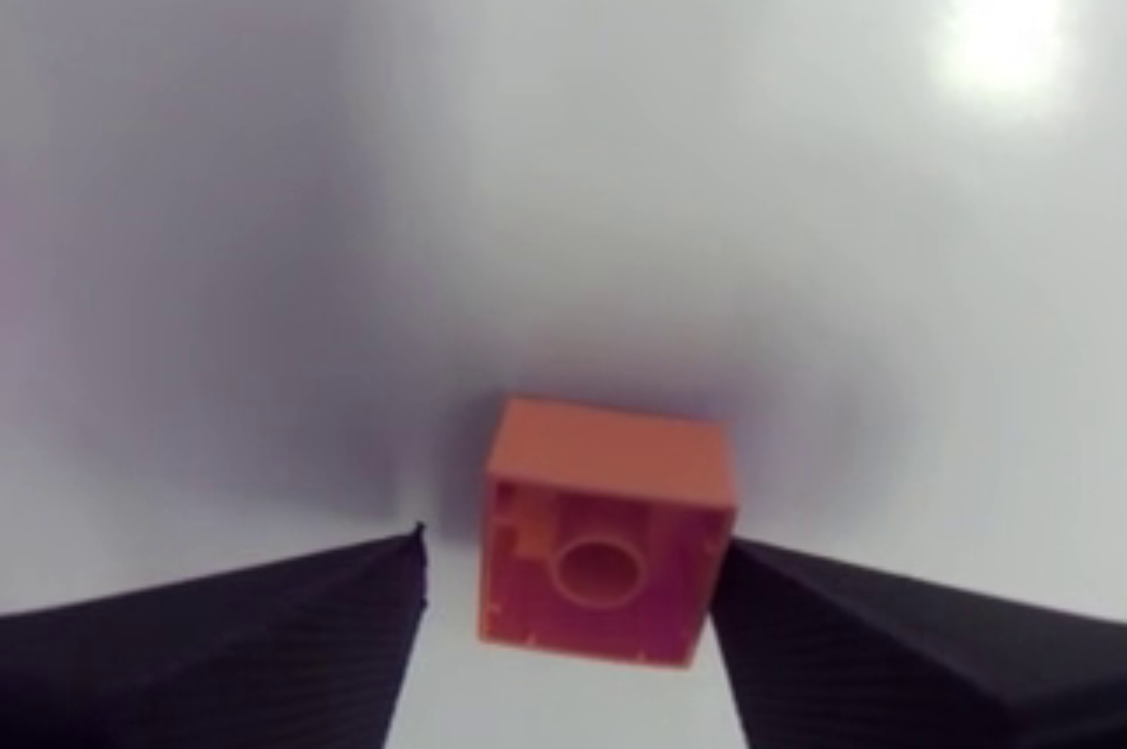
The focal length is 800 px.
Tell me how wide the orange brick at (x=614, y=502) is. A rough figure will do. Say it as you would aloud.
Thirty-four millimetres
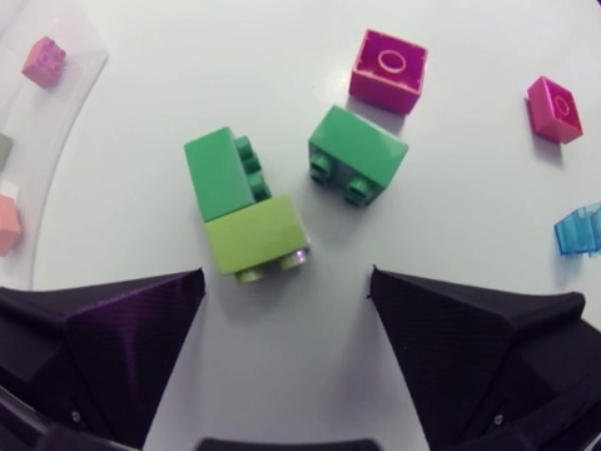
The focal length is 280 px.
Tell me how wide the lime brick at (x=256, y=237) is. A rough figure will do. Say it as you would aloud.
Twenty millimetres
